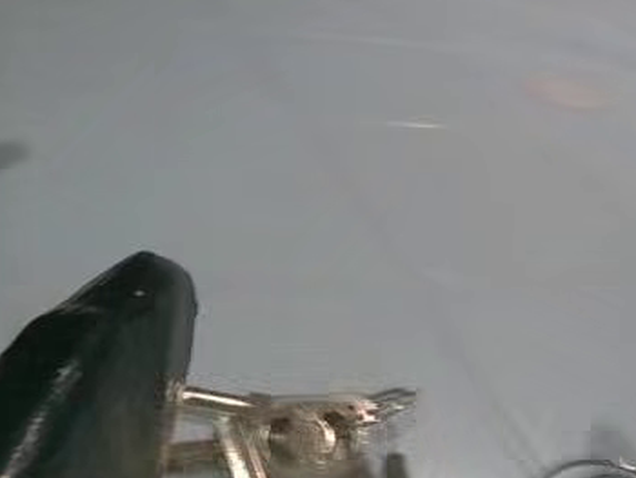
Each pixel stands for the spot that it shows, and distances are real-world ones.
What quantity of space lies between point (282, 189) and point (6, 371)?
0.18 metres

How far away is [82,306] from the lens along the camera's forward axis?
0.08 metres

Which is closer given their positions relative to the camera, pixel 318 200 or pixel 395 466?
pixel 395 466

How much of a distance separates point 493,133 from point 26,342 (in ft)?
0.88

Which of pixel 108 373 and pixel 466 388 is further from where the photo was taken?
pixel 466 388

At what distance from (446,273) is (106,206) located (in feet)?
0.35

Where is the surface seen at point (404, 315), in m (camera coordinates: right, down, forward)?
(0.024, 0.021, 0.200)

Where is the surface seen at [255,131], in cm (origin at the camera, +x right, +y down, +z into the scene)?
(-2.4, -4.1, 28.7)

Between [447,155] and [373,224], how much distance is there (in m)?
0.07

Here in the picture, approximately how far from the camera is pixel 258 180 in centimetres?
25.5

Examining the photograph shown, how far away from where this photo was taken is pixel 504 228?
24.6 centimetres

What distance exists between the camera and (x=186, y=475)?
0.15m

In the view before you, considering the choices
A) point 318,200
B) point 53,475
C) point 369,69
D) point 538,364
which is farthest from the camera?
point 369,69

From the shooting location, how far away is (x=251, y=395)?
0.17m

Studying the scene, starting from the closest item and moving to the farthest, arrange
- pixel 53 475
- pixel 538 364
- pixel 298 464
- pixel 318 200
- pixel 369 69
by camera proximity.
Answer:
pixel 53 475, pixel 298 464, pixel 538 364, pixel 318 200, pixel 369 69

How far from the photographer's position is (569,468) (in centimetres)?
15.9

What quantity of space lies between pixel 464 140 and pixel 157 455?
0.24m

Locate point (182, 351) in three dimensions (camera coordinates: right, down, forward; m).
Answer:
(-0.017, 0.014, 0.096)

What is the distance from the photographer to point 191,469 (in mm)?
150

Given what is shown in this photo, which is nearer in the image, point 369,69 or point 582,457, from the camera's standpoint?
point 582,457

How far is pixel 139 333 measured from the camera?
3.15 inches

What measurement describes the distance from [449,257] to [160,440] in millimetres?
153

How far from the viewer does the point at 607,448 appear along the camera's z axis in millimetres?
164
